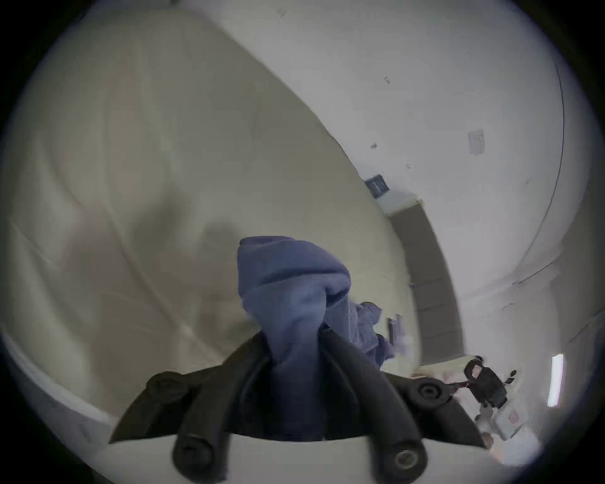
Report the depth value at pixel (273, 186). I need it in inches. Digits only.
11.5

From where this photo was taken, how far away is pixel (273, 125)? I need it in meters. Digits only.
0.375

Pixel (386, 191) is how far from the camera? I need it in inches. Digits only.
49.2

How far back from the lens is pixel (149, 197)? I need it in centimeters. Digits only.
13.0

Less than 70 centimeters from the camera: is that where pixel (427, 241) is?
no

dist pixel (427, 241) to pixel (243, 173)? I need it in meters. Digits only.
1.215

